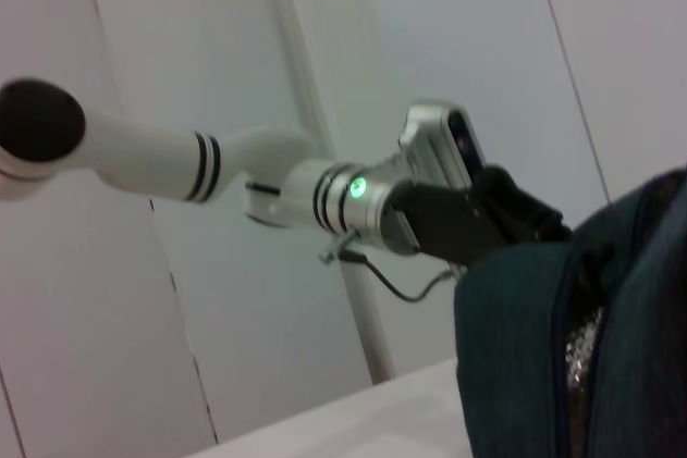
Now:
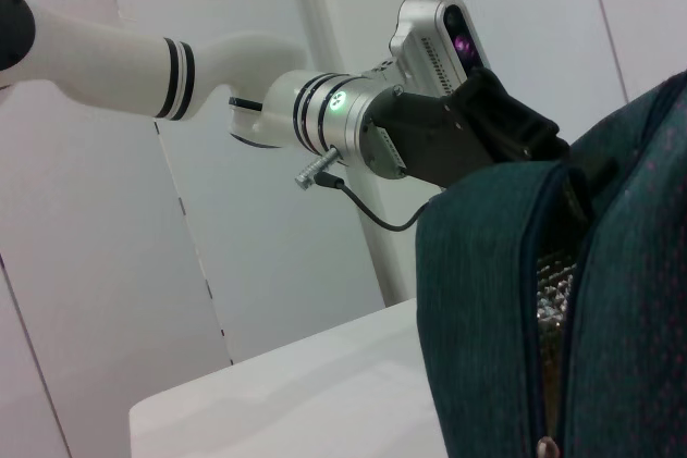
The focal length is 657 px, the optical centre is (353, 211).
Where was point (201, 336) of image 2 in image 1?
[188, 413]
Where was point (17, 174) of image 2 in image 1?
[9, 250]
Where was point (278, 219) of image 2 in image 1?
[266, 292]
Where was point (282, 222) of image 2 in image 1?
[271, 296]
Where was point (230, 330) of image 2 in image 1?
[217, 406]
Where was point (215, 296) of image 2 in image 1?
[202, 371]
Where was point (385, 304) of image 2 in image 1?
[373, 378]
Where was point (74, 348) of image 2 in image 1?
[58, 427]
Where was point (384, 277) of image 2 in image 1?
[372, 351]
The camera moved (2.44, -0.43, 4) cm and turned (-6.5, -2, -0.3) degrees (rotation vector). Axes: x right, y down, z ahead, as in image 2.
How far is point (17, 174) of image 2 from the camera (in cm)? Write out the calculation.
Same point in image 1: (9, 250)
Lens distortion: small
Corrected for the turn = (9, 250) rotated by (6.5, 2, 0.3) degrees = (38, 174)
Shift in x = 38 - 17 = 21 px
Pixels from centre = 38 - 353 = -315 px
Depth = (focal length * move right - pixels from centre * move ahead) / shift = (657 * 2.44 - (-315) * 4) / 21 = (1603.08 - (-1260)) / 21 = 2863.08 / 21 = 136.3 cm
